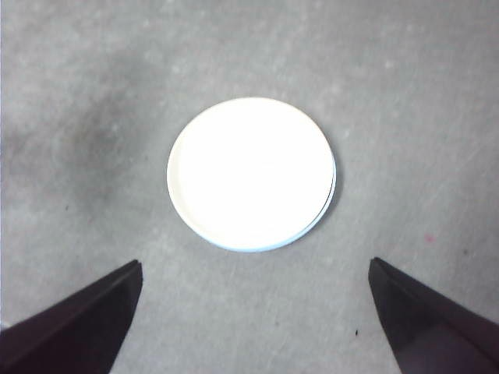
Are the gripper and the white plate at <251, 171> aligned to within 50 millimetres? True or false?
Answer: False
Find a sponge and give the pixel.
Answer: Not in view
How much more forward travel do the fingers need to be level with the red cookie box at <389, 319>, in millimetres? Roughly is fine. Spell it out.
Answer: Can't see any red cookie box
